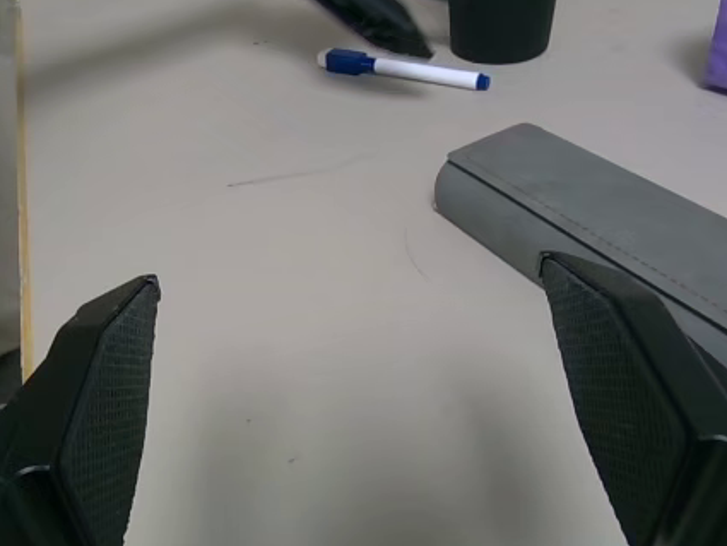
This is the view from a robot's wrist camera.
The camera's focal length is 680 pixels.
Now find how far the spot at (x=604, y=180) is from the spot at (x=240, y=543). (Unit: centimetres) 18.5 cm
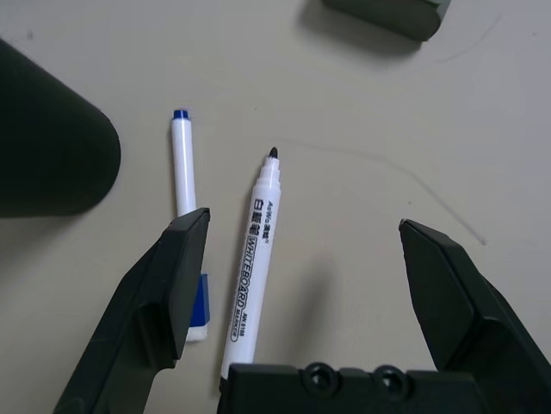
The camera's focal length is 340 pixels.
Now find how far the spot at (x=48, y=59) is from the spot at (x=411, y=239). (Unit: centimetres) 20.3 cm
